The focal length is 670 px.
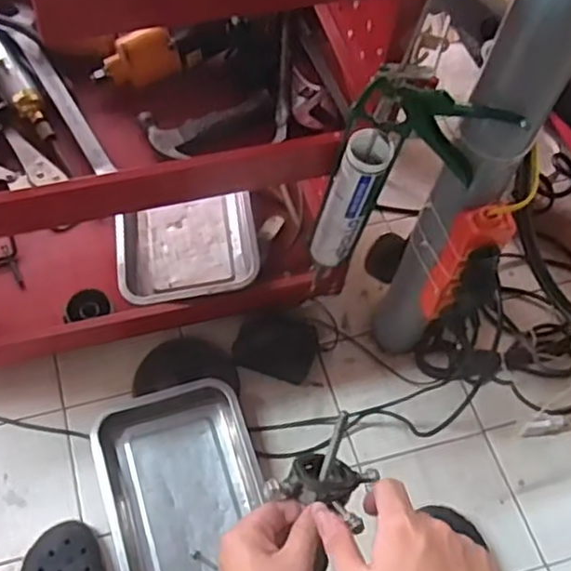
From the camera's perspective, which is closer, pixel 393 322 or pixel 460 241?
pixel 460 241

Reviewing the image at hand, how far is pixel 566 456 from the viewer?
1021mm

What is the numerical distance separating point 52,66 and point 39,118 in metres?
0.078

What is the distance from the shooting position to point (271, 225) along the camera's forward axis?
3.660 ft

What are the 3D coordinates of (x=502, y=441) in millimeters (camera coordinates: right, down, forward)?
(326, 235, 1026)

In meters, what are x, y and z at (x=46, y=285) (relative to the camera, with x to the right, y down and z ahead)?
(-0.375, 0.001, 1.033)

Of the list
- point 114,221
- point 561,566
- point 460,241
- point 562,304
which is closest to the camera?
point 460,241

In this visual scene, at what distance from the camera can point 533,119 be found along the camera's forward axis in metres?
0.648

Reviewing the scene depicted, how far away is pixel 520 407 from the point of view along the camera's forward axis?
1036 mm

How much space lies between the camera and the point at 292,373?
41.77 inches

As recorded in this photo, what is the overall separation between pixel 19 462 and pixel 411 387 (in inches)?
23.80

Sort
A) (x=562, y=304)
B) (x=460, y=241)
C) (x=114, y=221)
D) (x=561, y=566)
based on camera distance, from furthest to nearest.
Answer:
1. (x=114, y=221)
2. (x=561, y=566)
3. (x=562, y=304)
4. (x=460, y=241)

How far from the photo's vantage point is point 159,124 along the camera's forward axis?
32.00 inches

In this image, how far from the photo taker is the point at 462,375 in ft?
3.506

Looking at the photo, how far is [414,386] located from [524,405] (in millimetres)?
163

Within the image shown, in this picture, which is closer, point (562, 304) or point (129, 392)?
point (562, 304)

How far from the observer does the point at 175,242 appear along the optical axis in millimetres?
1079

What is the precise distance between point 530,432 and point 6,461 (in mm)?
779

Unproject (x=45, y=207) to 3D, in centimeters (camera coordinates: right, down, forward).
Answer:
(-38.5, -12.4, 106.1)

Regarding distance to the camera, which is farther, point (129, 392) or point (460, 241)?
point (129, 392)

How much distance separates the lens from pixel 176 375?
103.5cm

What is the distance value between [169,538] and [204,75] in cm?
61.7

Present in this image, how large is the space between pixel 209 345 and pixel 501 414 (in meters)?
0.461
